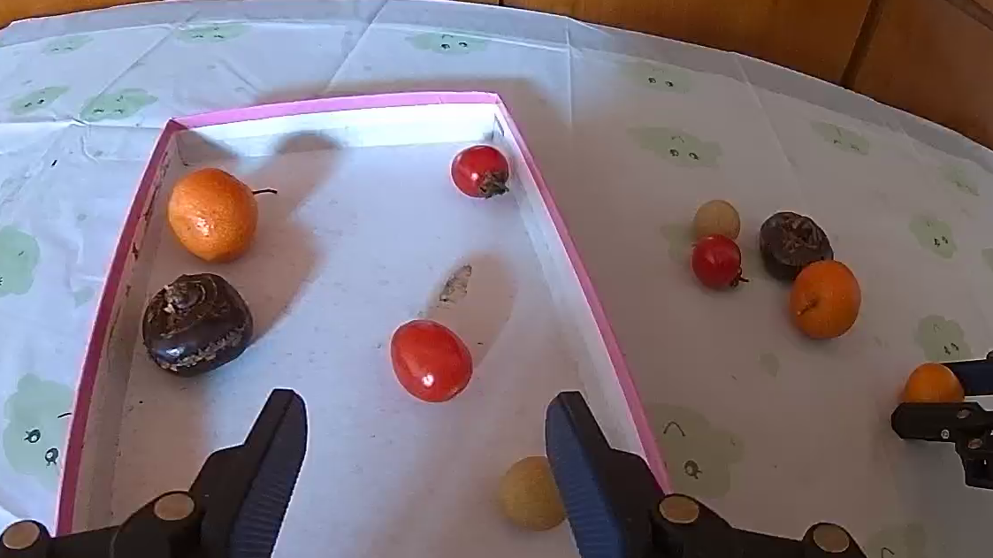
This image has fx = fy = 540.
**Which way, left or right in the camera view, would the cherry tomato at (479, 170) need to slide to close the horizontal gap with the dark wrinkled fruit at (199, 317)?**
Left

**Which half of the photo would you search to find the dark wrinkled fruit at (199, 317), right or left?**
Left

